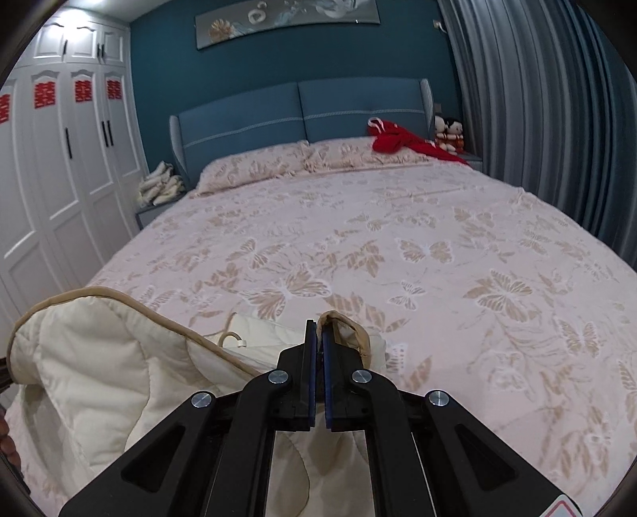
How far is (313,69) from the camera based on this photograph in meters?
1.343

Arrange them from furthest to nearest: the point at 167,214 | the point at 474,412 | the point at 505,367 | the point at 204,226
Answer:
1. the point at 167,214
2. the point at 204,226
3. the point at 505,367
4. the point at 474,412

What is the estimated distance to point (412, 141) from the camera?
1.263 meters

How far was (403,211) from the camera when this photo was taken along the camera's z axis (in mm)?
668

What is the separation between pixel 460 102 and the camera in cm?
150.9

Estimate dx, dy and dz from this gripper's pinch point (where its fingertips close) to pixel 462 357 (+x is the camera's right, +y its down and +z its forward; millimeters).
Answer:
(177, 75, 129)

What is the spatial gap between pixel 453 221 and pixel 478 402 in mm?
500

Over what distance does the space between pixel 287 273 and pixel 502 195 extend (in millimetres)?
865

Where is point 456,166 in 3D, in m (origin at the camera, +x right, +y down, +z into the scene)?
(0.749, -0.556, 1.127)

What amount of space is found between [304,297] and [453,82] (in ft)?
7.340

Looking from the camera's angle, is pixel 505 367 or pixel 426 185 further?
pixel 426 185

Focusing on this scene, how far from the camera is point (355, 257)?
1.619ft

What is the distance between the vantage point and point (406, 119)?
1.446 meters

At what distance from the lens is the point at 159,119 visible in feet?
4.656

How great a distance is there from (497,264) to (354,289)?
297 millimetres

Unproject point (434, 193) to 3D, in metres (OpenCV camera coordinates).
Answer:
(0.411, -0.268, 0.789)

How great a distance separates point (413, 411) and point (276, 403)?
0.045 m

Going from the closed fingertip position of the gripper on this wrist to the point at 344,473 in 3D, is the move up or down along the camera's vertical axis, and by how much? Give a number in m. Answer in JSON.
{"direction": "down", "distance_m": 0.141}

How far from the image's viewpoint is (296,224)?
675mm

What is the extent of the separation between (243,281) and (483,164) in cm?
191.0

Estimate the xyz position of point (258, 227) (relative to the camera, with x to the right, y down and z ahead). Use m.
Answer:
(-0.178, -0.119, 0.704)

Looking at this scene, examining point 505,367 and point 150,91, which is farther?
point 150,91

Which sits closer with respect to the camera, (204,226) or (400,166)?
(204,226)

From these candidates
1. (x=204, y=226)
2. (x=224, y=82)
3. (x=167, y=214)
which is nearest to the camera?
(x=204, y=226)

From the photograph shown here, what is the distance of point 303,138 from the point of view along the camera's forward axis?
4.951 feet

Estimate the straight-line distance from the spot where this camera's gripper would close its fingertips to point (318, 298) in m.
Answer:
0.274

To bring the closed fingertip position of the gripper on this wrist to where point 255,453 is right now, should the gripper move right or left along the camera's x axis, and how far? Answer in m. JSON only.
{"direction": "left", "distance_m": 0.017}
